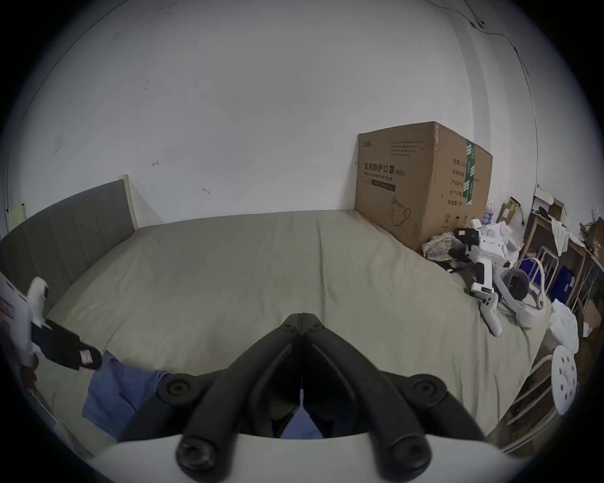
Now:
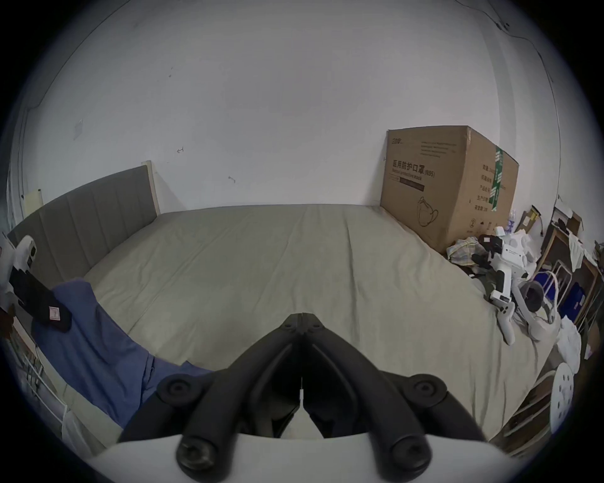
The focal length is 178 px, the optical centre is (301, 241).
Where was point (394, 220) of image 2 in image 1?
[368, 222]
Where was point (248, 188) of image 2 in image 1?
[222, 199]
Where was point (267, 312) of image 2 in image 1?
[236, 318]
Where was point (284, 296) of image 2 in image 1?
[254, 302]
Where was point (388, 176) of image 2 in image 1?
[361, 179]
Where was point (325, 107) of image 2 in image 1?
[295, 115]
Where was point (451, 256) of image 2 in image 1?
[427, 252]
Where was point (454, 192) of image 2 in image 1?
[424, 188]
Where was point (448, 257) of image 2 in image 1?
[424, 254]
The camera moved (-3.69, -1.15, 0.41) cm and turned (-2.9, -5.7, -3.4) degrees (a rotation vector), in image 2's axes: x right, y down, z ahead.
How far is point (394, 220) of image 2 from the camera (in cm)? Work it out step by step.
Same point in image 1: (368, 222)
Lens distortion: too large to triangulate
Estimated depth ≈ 83.2 cm
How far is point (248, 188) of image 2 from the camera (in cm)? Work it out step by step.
Same point in image 1: (222, 199)
Lens distortion: too large to triangulate
Estimated depth ≈ 98.6 cm
